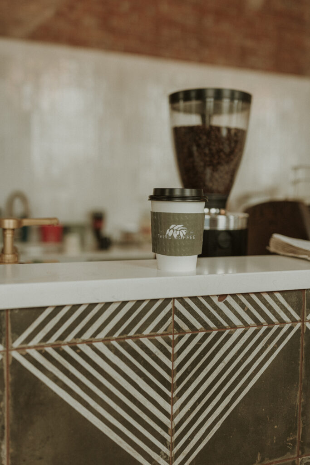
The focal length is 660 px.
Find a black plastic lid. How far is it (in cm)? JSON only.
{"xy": [209, 94], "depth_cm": 128.8}
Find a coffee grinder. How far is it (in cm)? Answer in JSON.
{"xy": [212, 159], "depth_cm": 130.5}
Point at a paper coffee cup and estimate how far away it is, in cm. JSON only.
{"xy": [177, 228], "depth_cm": 104.7}
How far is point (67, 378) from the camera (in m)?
0.988
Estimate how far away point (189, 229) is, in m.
1.051
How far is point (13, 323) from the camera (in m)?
0.965
